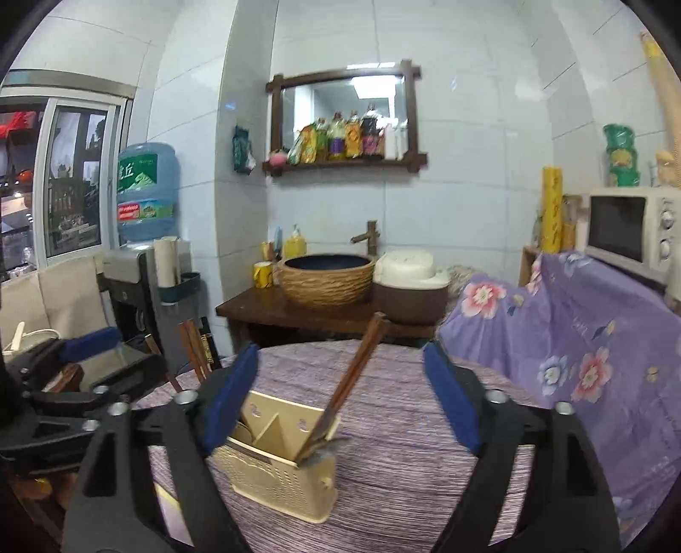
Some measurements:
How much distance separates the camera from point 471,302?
716 mm.
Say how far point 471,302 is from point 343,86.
1123 mm.
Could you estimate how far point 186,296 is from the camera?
844 mm.
